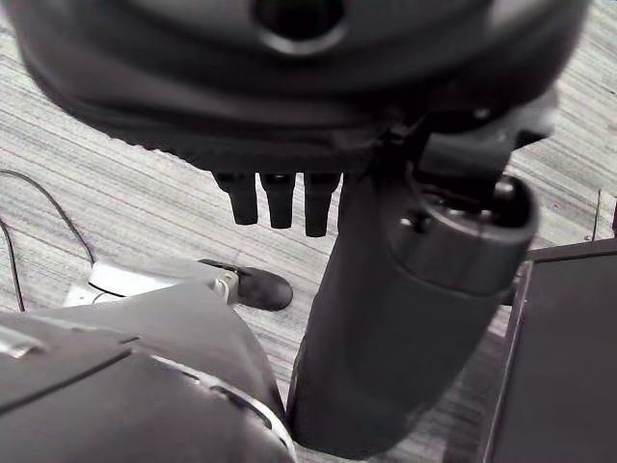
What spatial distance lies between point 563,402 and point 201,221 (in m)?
0.578

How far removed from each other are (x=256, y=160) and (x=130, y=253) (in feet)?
1.876

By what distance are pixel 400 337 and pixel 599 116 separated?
1075 mm

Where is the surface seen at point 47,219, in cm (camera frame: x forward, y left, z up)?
(52.4, 47.4, 4.0)

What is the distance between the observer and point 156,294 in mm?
182

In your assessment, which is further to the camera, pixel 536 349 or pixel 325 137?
pixel 536 349

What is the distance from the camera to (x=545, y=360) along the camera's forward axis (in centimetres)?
32.6

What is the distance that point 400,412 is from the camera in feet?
0.236

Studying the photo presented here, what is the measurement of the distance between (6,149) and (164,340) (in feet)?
2.231

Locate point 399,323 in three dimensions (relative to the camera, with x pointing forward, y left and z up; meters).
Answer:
(0.061, -0.019, -0.017)

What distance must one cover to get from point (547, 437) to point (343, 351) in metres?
0.362

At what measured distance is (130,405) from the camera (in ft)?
0.231

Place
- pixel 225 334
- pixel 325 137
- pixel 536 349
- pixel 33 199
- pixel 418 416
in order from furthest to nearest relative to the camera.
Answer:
pixel 33 199
pixel 536 349
pixel 225 334
pixel 418 416
pixel 325 137

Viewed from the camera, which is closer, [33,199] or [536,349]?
[536,349]

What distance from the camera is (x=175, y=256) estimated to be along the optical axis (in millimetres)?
550

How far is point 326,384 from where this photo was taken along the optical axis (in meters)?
0.085

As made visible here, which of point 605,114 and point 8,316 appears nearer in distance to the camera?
point 8,316

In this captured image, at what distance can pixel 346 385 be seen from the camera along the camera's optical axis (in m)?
0.076

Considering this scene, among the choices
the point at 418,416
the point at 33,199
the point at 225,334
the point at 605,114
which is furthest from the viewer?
the point at 605,114

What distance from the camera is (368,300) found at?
2.46 inches

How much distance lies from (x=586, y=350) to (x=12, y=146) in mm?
902

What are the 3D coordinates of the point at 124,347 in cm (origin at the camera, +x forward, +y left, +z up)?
(9.2, 5.8, -3.4)

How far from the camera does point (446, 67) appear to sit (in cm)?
3.9
